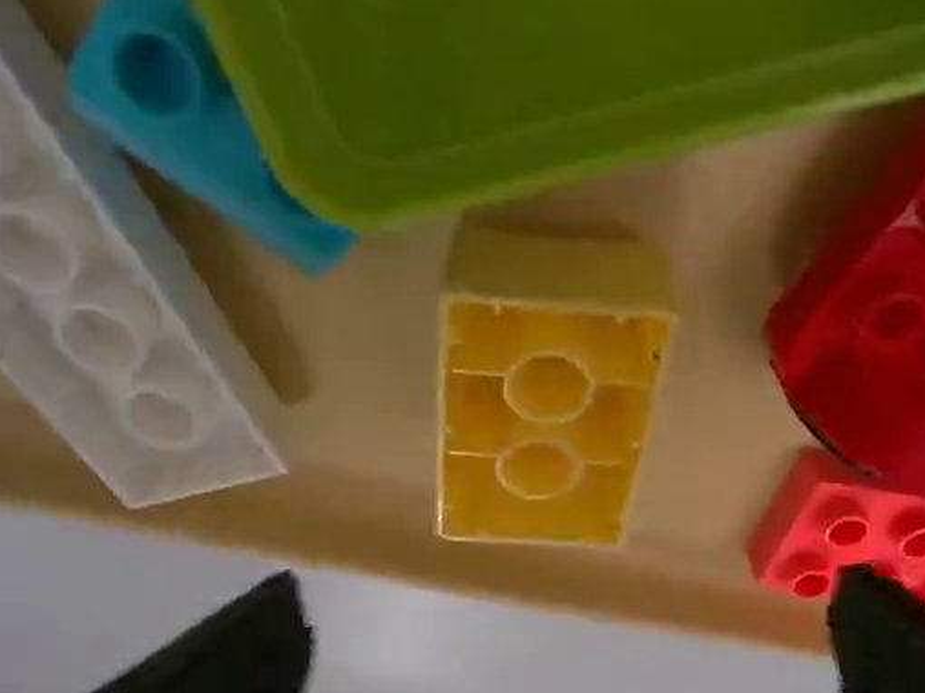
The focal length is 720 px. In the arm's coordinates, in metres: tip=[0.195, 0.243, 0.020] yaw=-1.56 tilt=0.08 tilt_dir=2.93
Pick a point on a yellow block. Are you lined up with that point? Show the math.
Yellow block: at (542, 424)
Going straight down, the gripper lands at: (573, 493)
Offset right in the picture ≈ -0.004 m
Offset up in the picture ≈ 0.013 m
Picture right, in the arm's axes = (cos(yaw), sin(yaw)) = (cos(-1.56), sin(-1.56)) = (0.011, -1.000)
Picture up, in the arm's axes = (-sin(yaw), cos(yaw)) = (1.000, 0.011)
Move = offset right * picture right + offset up * picture up = -0.004 * (0.011, -1.000) + 0.013 * (1.000, 0.011) = (0.013, 0.004) m
Goal = tip + move = (0.195, 0.243) + (0.013, 0.004) = (0.208, 0.247) m
Length of the move = sqrt(0.013^2 + 0.004^2) = 0.014 m
Lined up (within 0.02 m)? 0.014 < 0.02, so yes
